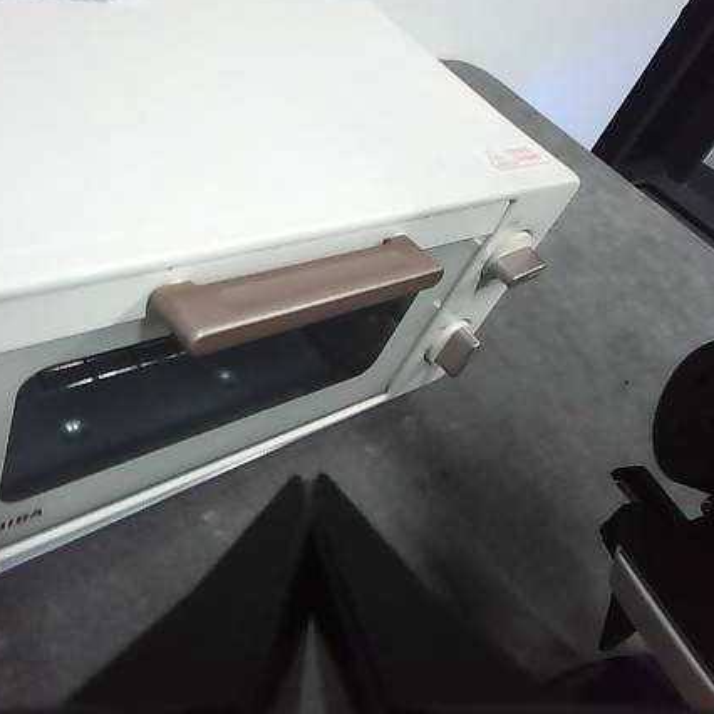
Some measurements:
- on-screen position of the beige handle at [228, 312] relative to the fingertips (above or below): above
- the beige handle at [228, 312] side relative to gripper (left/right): left
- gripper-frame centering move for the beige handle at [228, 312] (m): left by 0.030 and down by 0.023
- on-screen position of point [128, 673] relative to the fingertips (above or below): below
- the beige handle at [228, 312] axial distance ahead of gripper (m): 0.146
